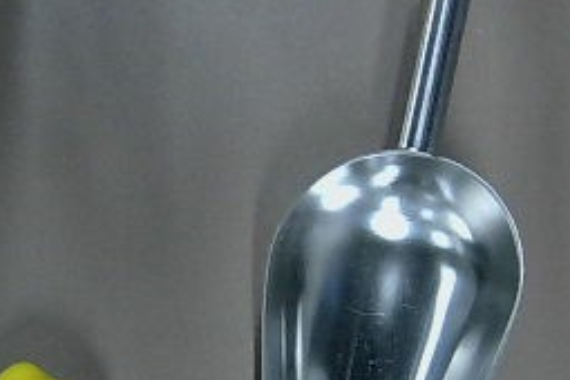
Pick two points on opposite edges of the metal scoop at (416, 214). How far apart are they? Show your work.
Real size ~ 8.0 cm
Opposite edges: (318, 182), (520, 249)
Apparent size = sqrt((520 - 318)**2 + (249 - 182)**2) = 213 px
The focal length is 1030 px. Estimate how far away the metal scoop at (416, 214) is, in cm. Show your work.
Distance = focal length * real size / apparent size = 1030 * 8.0 / 213 = 38.7 cm
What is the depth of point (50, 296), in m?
0.427
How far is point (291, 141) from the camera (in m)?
0.431
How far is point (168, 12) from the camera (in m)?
0.432
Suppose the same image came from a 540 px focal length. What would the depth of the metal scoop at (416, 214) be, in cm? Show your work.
Distance = focal length * real size / apparent size = 540 * 8.0 / 213 = 20.3 cm
